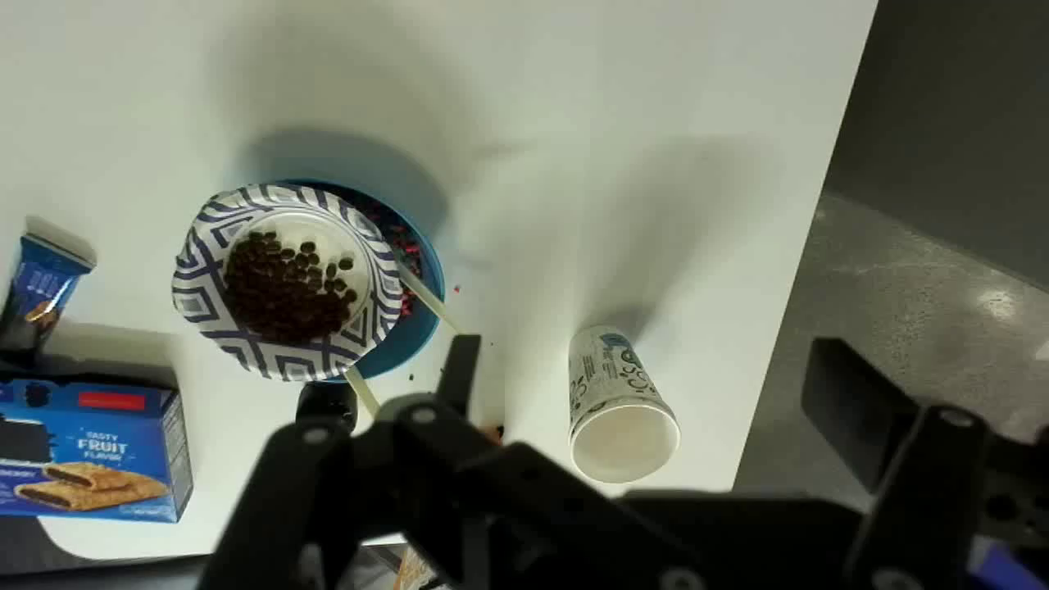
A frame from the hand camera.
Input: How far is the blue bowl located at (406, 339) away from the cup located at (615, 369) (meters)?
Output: About 0.176m.
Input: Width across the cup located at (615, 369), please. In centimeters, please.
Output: About 8.4cm.
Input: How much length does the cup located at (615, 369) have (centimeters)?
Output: About 13.1cm.
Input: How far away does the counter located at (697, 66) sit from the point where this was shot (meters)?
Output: About 0.448m.
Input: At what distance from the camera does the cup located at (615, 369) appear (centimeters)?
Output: About 50.7cm.
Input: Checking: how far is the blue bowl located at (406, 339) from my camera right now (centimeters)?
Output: About 49.4cm.
